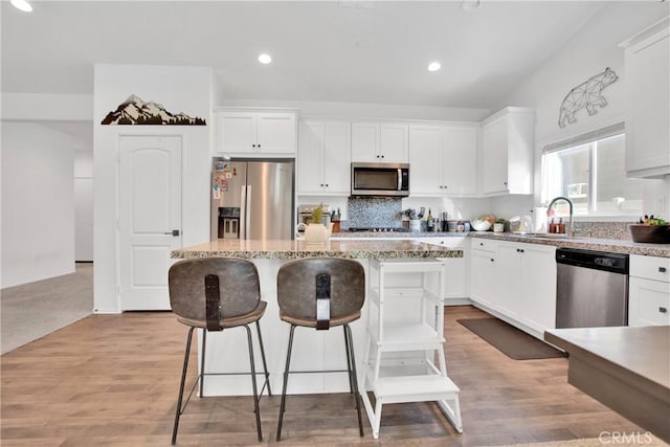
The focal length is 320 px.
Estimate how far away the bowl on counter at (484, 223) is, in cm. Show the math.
Opposite edges: (471, 226), (494, 221)
Physical span ≈ 32.8 cm
Apparent span = √((494 - 471)² + (226 - 221)²) = 24 px
Distance = focal length × physical span / apparent span = 320 × 32.8 / 24 = 437.3 cm
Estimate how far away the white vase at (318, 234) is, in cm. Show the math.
Opposite edges: (304, 233), (330, 233)
Physical span ≈ 18.3 cm
Apparent span = 330 - 304 = 26 px
Distance = focal length × physical span / apparent span = 320 × 18.3 / 26 = 225.2 cm
